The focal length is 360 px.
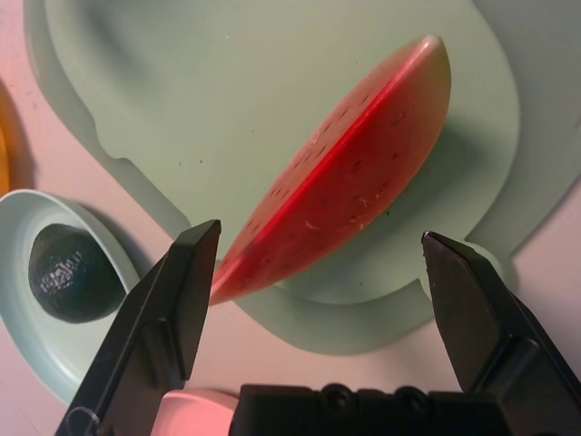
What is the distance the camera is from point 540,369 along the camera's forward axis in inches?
2.82

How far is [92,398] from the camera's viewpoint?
6.4cm

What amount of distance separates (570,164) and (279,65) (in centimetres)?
13.5

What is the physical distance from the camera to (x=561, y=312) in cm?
15.5

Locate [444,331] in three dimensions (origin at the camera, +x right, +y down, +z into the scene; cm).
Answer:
(4.5, 3.3, 10.4)

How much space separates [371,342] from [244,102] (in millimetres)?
151

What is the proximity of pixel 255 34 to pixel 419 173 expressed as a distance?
0.11 meters

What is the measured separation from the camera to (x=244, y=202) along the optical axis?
0.21 meters

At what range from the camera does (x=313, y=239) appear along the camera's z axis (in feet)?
0.46

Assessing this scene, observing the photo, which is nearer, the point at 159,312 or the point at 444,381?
the point at 159,312

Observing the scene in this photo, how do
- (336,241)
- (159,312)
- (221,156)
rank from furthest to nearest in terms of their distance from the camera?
(221,156) → (336,241) → (159,312)

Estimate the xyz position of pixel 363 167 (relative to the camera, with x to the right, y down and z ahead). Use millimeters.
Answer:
(24, -17, 119)

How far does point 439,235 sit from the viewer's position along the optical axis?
11.9cm

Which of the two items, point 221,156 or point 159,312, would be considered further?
point 221,156

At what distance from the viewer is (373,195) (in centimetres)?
13.1

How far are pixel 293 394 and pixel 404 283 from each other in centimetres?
13.5

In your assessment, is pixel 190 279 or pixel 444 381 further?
pixel 444 381

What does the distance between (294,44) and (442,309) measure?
140mm

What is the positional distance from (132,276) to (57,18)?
0.17 metres

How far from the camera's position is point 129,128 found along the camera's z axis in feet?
0.76

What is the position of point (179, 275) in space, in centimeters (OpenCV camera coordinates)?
(-2.8, 1.4, 9.1)

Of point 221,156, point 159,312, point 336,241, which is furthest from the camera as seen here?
point 221,156

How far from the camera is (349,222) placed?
140 millimetres
